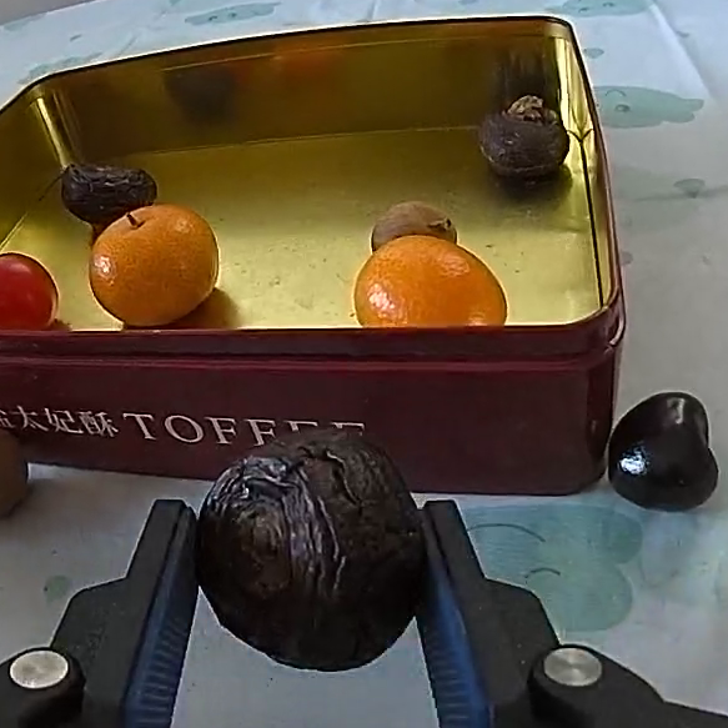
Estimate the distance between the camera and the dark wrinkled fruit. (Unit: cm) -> 10.1 centimeters
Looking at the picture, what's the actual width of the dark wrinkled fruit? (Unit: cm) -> 3.4 centimeters
